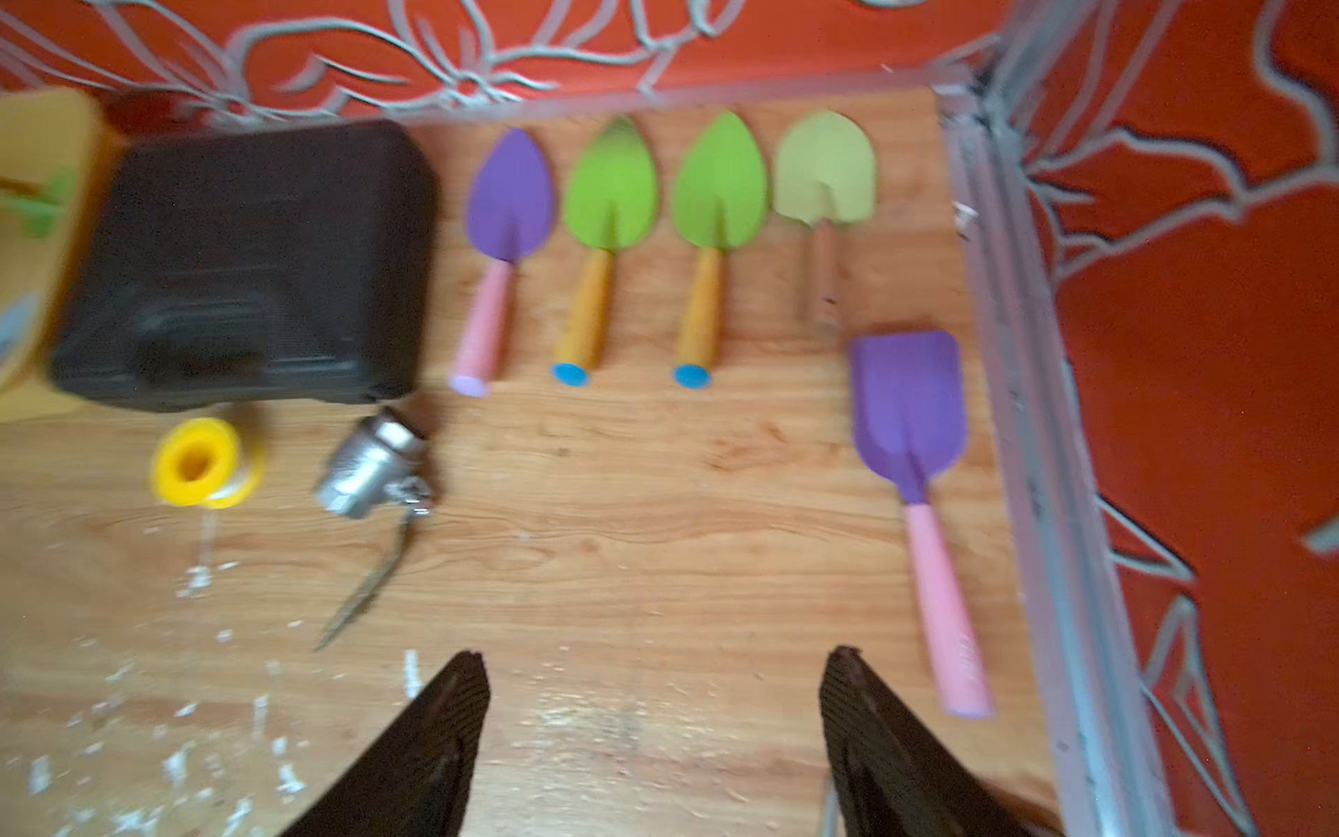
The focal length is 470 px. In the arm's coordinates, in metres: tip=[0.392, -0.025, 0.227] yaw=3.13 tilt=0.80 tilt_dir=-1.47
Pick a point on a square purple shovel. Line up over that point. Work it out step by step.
Square purple shovel: pixel (909, 413)
Where the gripper would land: (696, 610)
Offset right in the image ≈ 0.139 m
Offset up in the image ≈ 0.113 m
Image right, in the arm's axes = (cos(yaw), sin(yaw)) = (cos(3.13), sin(3.13)) = (-1.000, 0.012)
Image up, in the arm's axes = (-sin(yaw), cos(yaw)) = (-0.012, -1.000)
Move = offset right · image right + offset up · image up = 0.139 · (-1.000, 0.012) + 0.113 · (-0.012, -1.000) = (-0.140, -0.111) m
Target = tip + move = (0.392, -0.025) + (-0.140, -0.111) = (0.252, -0.136) m
Distance to move = √((-0.140)² + (-0.111)²) = 0.179 m
Lined up before the move (within 0.02 m)? 0.179 ≥ 0.02, so no
